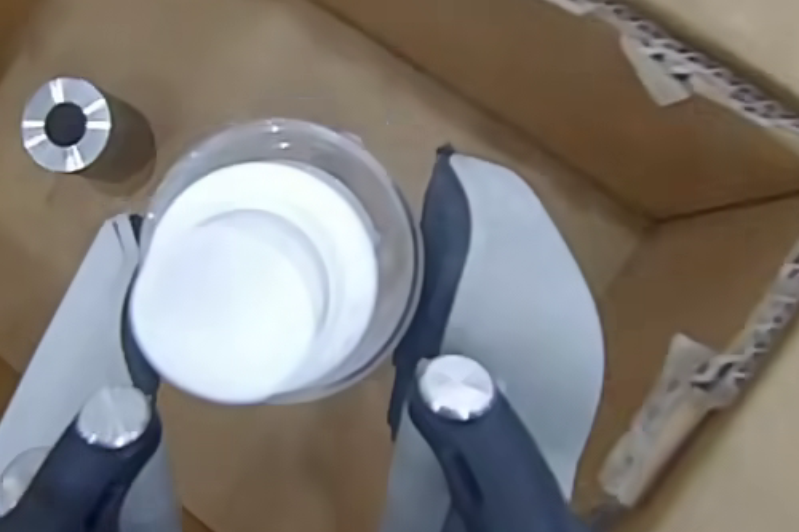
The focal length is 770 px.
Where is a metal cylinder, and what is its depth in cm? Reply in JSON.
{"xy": [75, 131], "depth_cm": 31.0}
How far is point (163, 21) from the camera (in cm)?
34.9
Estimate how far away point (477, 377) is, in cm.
8.6
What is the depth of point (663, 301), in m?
0.228
